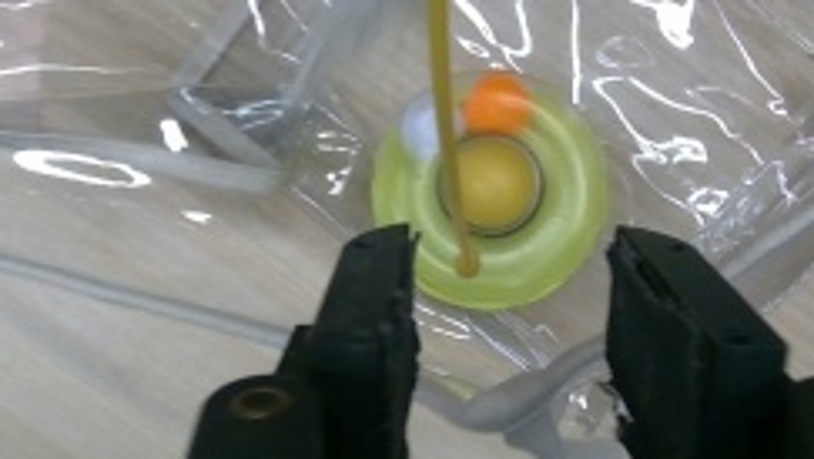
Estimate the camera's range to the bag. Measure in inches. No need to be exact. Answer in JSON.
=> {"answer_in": 12}
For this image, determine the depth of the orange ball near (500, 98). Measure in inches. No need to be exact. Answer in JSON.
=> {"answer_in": 10}
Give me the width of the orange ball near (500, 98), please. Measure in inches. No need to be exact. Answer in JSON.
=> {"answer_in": 1}
